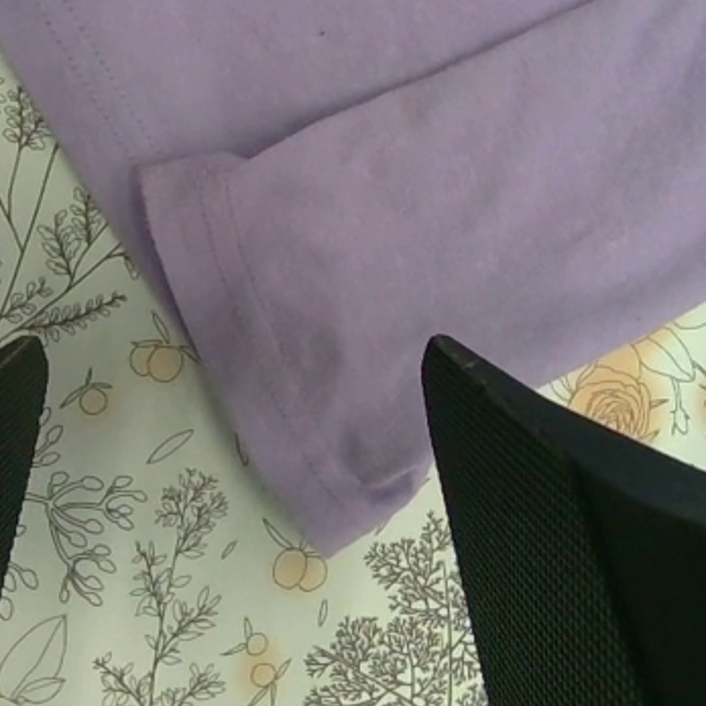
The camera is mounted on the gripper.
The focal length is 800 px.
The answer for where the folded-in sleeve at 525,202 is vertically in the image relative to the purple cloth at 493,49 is down.
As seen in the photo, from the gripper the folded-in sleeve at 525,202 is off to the right.
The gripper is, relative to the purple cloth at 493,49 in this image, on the left.
